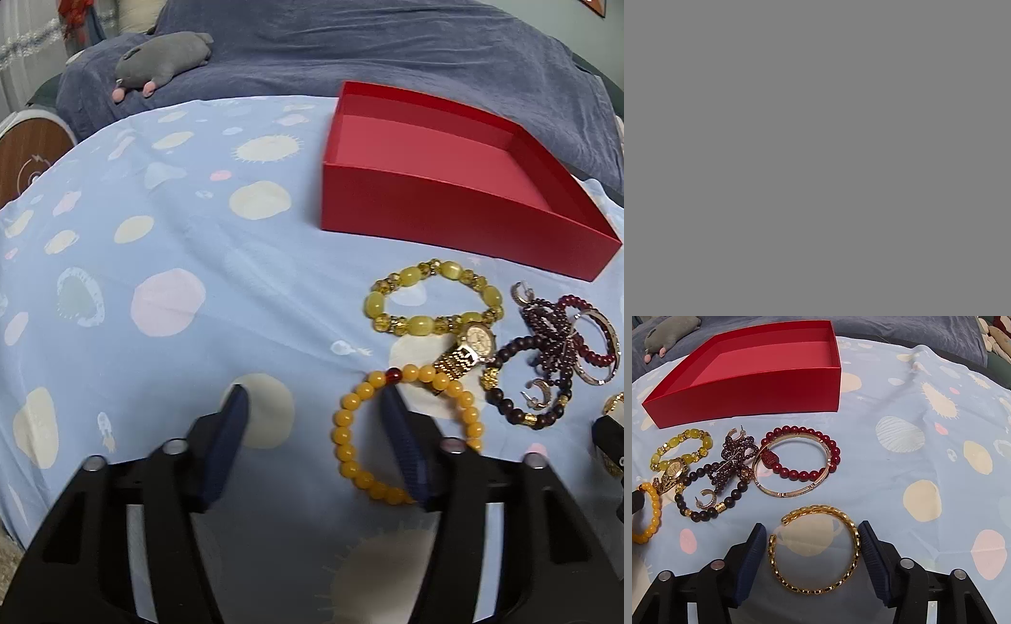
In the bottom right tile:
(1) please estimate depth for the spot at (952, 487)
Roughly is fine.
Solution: 0.14 metres
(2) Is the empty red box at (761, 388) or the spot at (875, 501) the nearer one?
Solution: The spot at (875, 501)
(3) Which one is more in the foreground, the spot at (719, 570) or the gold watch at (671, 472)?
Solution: The spot at (719, 570)
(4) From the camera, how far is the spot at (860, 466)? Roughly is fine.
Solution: 0.15 metres
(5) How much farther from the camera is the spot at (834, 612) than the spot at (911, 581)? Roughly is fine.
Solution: 0.03 metres
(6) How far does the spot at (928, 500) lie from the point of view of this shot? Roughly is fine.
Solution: 0.13 metres
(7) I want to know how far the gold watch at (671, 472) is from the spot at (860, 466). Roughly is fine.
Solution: 0.17 metres
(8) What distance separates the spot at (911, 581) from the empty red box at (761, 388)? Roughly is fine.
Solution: 0.18 metres
